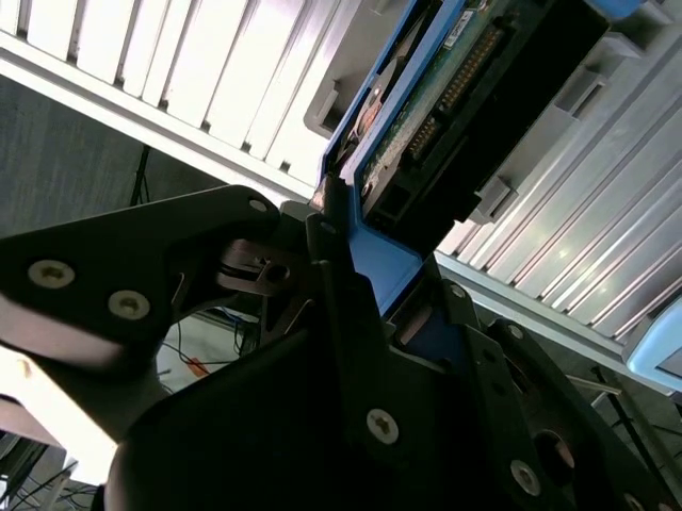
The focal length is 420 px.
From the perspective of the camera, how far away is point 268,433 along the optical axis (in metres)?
0.063

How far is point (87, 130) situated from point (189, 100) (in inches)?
40.99

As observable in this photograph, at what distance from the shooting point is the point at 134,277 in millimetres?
74

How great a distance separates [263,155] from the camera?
0.395m

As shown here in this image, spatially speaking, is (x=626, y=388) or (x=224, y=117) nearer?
(x=224, y=117)

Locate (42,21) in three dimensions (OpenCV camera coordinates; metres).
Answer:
(-0.241, -0.187, 0.338)

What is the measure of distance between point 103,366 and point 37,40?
1.314 feet

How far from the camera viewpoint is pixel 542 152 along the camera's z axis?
0.382m

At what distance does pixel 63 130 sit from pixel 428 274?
54.95 inches

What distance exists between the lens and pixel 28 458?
1.503 m

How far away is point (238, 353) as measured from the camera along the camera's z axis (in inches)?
56.56

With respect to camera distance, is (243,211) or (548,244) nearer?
(243,211)

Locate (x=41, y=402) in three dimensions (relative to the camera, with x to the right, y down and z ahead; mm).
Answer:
(-48, 24, 67)

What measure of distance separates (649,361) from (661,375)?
1.25 inches

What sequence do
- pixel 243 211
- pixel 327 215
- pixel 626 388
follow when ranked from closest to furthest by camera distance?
1. pixel 243 211
2. pixel 327 215
3. pixel 626 388

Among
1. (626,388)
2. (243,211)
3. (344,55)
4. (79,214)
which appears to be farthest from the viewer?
(626,388)

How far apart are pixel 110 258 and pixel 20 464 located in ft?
6.345

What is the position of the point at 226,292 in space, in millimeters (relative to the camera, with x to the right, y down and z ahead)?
(-29, 10, 108)

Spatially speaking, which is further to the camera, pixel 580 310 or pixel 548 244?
pixel 580 310

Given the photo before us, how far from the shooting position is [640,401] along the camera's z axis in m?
1.725

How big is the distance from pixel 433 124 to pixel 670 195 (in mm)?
417

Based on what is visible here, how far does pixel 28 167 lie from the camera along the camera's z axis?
4.154 ft

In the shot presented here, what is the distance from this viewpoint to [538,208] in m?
0.417
